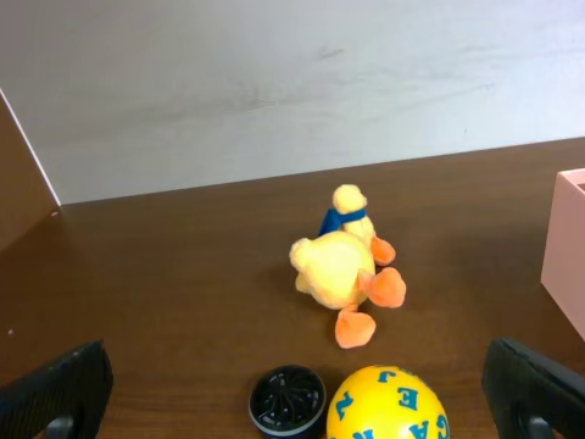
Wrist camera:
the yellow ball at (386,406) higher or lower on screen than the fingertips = Lower
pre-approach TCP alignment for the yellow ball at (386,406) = Right 0.047m, then down 0.108m
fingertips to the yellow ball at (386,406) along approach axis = 0.073m
